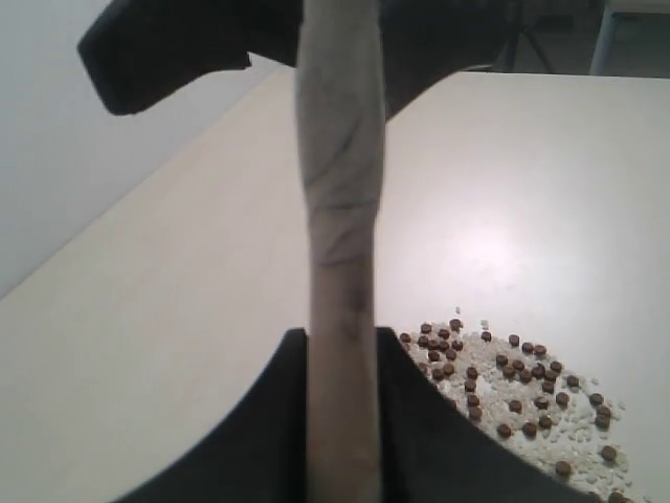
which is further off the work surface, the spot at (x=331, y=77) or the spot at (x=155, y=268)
The spot at (x=331, y=77).

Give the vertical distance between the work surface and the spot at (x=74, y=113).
Around 10.6 centimeters.

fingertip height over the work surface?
Around 18.4 centimeters.

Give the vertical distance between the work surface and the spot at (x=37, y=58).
Around 16.3 centimeters.

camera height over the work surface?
Around 27.6 centimeters.

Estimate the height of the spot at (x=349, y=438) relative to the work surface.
Around 20.4 centimeters.

